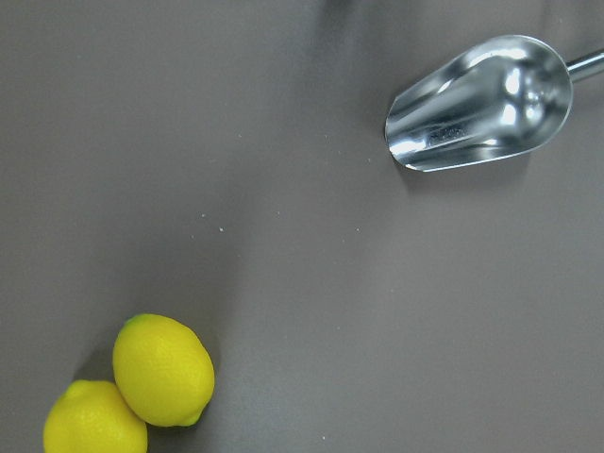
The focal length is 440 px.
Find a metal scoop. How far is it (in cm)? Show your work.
Position in the image: (480, 105)
Edge pixels: (481, 43), (510, 157)
Size in pixels = sqrt((510 - 481)^2 + (157 - 43)^2) = 118 px
Physical size: about 9.9 cm
Depth = focal length * physical size / size in pixels = 440 * 9.9 / 118 = 36.9 cm
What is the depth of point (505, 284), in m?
0.396
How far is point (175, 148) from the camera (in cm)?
37.9
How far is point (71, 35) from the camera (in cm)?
37.5
